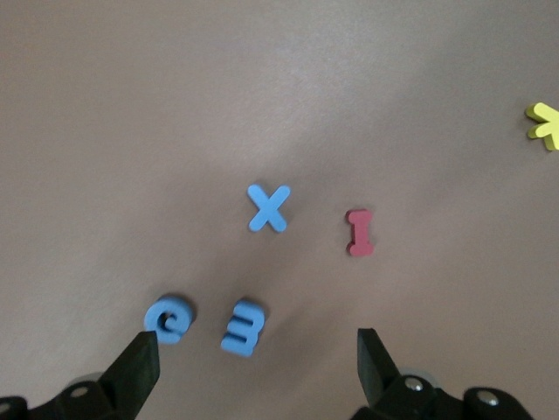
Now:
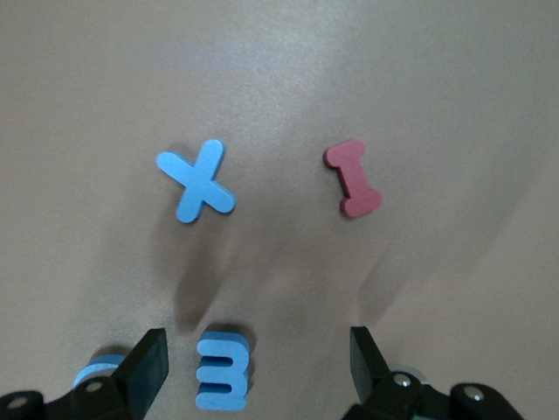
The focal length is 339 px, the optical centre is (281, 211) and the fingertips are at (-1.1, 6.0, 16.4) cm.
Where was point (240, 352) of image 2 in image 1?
[259, 319]
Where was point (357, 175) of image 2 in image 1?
[363, 231]
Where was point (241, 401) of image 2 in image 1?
[250, 350]
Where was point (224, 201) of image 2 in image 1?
[280, 225]
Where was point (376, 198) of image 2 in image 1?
[370, 248]
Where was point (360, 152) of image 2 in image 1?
[369, 218]
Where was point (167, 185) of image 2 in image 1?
[248, 205]
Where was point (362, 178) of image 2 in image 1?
[366, 234]
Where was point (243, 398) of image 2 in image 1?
[252, 348]
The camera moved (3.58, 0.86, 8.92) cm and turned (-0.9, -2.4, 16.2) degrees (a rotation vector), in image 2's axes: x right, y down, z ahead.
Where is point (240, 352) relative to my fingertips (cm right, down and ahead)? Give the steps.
Same point in image 1: (259, 319)
Lens distortion: small
With the camera's turn undone = (259, 319) rotated by (0.9, 2.4, -16.2) degrees = (303, 313)
Disparity in x = 303 - 240 = 63 px
Pixels from centre = 303 - 281 = 22 px
Depth = (focal length × move right - pixels from centre × move ahead) / disparity = (339 × 3.58 - 22 × 8.92) / 63 = (1213.62 - 196.24) / 63 = 1017.38 / 63 = 16.1 cm
Right of the camera = (x - centre x) × depth / focal length = (240 - 281) × 16.1 / 339 = -1.9 cm
Down from the camera = (y - centre y) × depth / focal length = (352 - 211) × 16.1 / 339 = 6.7 cm
Offset = (right, down, depth) - fingertips = (-1.9, 6.7, 16.1) - (-1.1, 6.0, 16.4) = (-0.8, 0.7, -0.3) cm
Is that point where the fingertips would close? yes
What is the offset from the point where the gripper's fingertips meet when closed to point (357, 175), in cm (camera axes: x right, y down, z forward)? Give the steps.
Same point in image 1: (363, 231)
Lens distortion: small
With the camera's turn undone = (363, 231) rotated by (0.9, 2.4, -16.2) degrees = (380, 200)
Disparity in y = 200 - 175 = 25 px
Pixels from centre = 200 - 211 = -11 px
Depth = (focal length × move down - pixels from centre × move ahead) / disparity = (339 × 0.86 - (-11) × 8.92) / 25 = (291.54 - (-98.12)) / 25 = 389.66 / 25 = 15.6 cm
Right of the camera = (x - centre x) × depth / focal length = (357 - 281) × 15.6 / 339 = 3.5 cm
Down from the camera = (y - centre y) × depth / focal length = (175 - 211) × 15.6 / 339 = -1.7 cm
Offset = (right, down, depth) - fingertips = (3.5, -1.7, 15.6) - (-1.1, 6.0, 16.4) = (4.6, -7.7, -0.8) cm
Is that point where the fingertips would close? no
